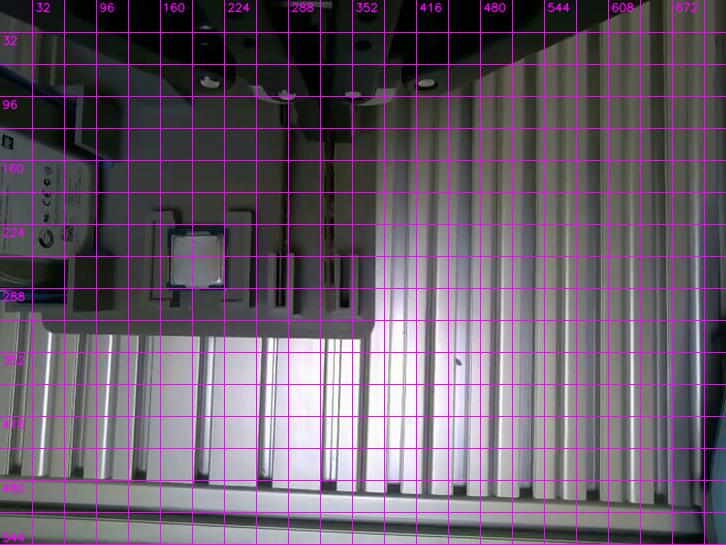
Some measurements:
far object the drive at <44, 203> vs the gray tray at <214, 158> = gray tray
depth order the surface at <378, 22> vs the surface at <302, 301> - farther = surface at <302, 301>
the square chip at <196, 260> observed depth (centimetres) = 26
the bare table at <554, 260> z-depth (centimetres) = 27
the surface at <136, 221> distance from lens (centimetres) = 28
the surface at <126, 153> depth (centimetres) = 28
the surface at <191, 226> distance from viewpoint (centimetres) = 27
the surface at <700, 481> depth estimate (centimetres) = 26
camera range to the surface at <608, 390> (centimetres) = 27
